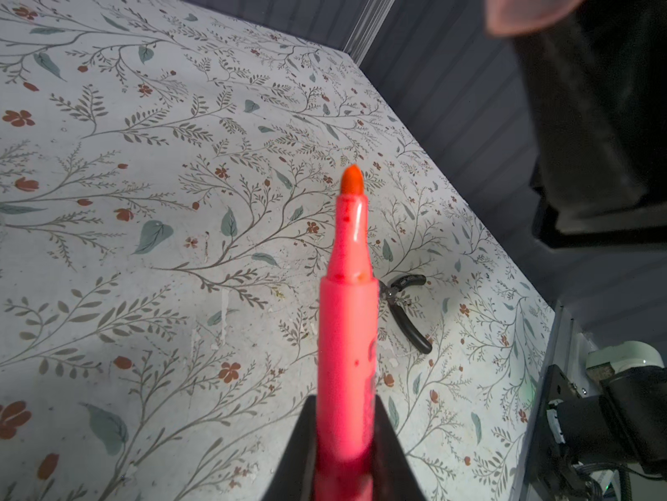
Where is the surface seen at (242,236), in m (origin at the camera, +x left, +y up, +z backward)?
(0.083, 0.012, -0.261)

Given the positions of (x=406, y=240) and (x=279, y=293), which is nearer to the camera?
(x=279, y=293)

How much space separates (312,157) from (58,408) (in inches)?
12.71

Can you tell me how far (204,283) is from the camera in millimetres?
221

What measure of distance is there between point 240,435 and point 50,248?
0.16 m

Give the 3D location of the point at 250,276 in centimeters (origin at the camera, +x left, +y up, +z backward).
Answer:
(7.1, -2.1, -24.5)

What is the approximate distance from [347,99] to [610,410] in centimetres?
56.8

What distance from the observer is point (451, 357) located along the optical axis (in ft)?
1.05

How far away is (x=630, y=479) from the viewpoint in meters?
0.36

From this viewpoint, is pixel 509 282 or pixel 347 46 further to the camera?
pixel 347 46

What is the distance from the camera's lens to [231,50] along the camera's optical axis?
0.41m

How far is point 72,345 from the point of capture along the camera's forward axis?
0.16m

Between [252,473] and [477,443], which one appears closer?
[252,473]

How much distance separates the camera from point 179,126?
0.949 feet

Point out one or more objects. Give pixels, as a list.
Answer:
- uncapped pink-red pen [346,330]

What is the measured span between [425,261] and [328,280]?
1.161 feet

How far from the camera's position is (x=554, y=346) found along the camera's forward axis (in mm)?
459

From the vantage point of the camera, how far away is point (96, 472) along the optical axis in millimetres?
145
